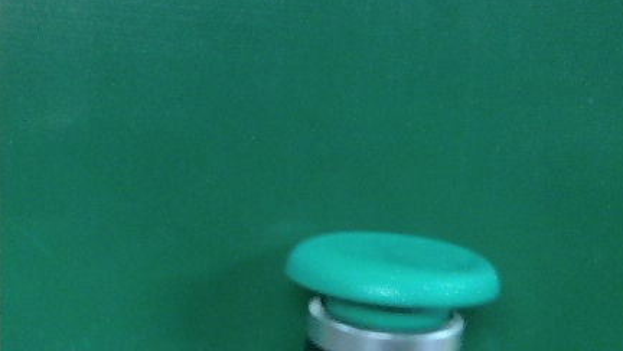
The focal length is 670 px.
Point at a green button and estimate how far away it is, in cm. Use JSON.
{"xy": [385, 282], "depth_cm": 11.8}
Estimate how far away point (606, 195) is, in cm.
13.7
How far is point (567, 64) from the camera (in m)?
0.13
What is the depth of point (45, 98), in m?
0.13
